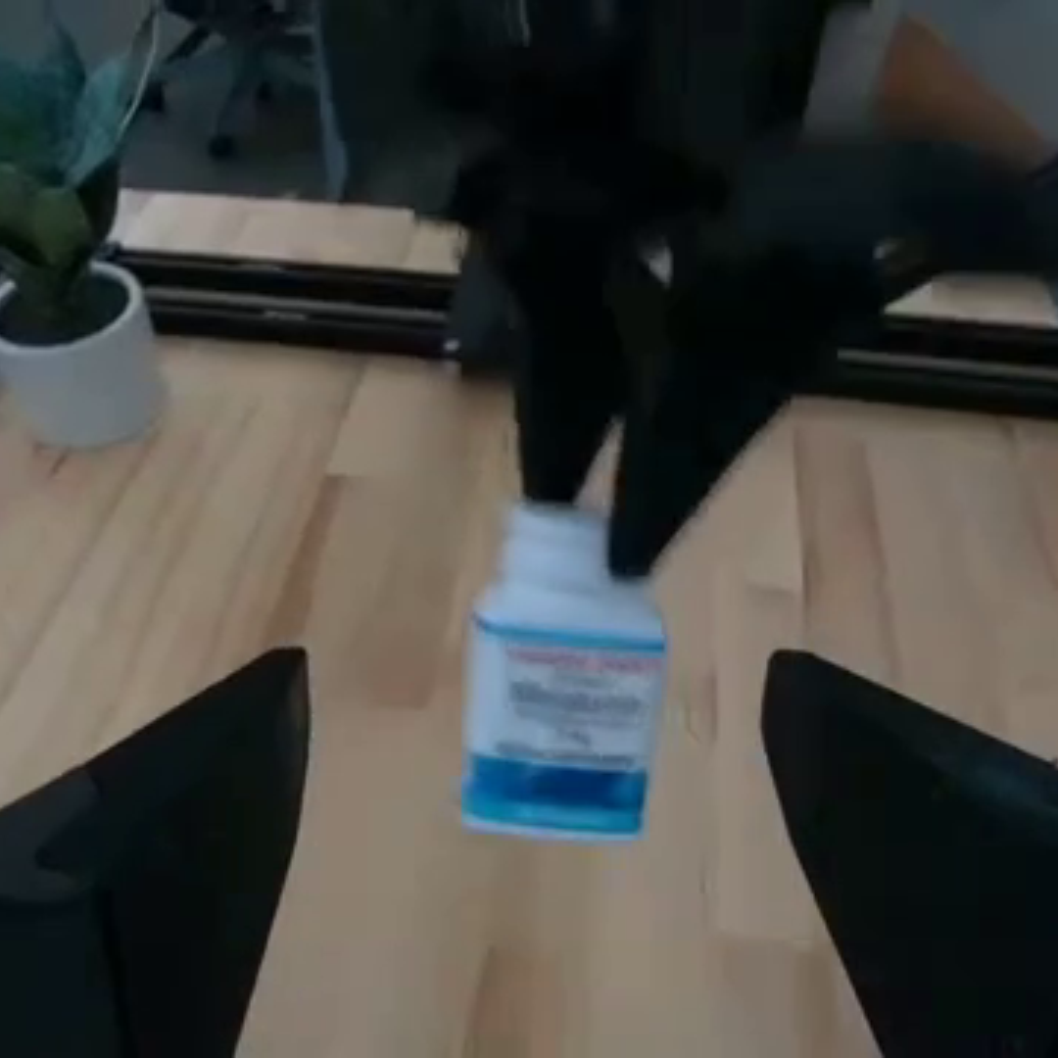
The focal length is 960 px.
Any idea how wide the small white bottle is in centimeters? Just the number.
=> 4.8
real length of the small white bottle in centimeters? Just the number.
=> 8.3
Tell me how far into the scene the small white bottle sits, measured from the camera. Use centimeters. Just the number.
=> 23.2
